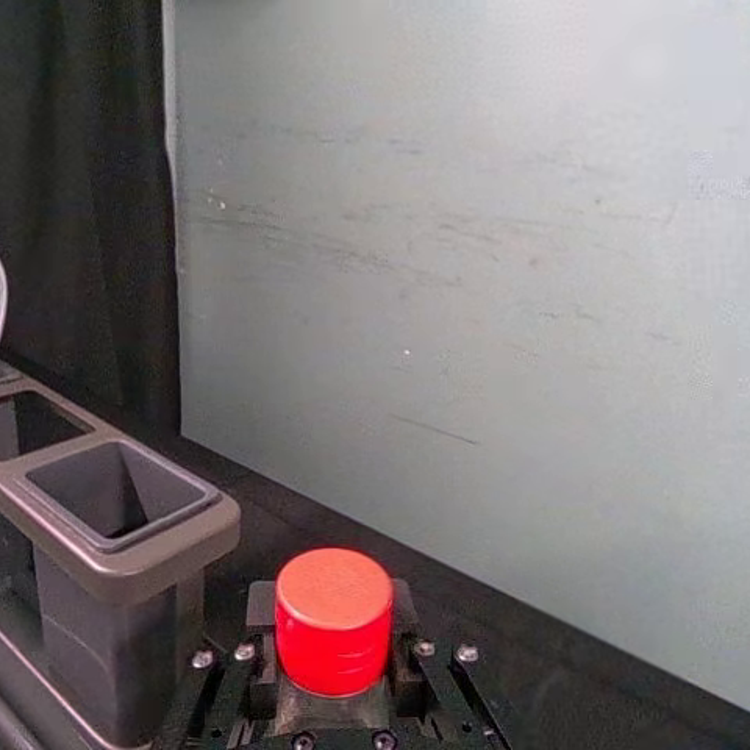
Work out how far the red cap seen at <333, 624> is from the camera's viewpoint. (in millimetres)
The depth is 120 millimetres.

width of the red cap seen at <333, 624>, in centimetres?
Looks like 2.4 centimetres.

